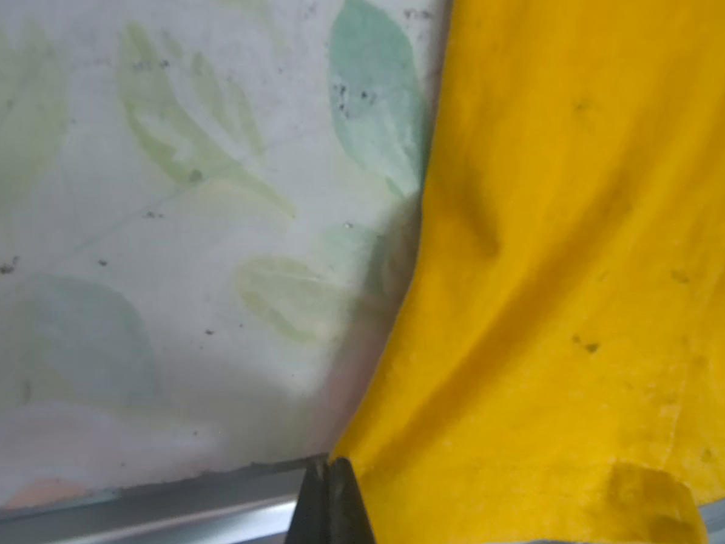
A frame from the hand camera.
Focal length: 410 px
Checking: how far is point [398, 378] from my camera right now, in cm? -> It's about 10.5 cm away.
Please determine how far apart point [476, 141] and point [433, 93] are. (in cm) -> My estimate is 1.5 cm.
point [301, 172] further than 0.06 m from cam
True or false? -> True
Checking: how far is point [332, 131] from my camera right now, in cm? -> That's 8.8 cm.
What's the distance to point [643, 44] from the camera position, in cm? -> Close to 10.9 cm.
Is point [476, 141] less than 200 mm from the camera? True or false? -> True
